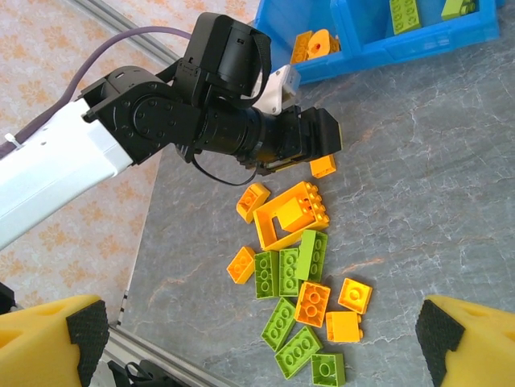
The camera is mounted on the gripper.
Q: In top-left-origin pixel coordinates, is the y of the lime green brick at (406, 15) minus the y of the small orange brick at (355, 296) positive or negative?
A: Negative
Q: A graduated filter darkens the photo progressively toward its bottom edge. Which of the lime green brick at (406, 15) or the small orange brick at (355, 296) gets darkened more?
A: The small orange brick
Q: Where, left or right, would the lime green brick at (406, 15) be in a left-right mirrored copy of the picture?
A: Left
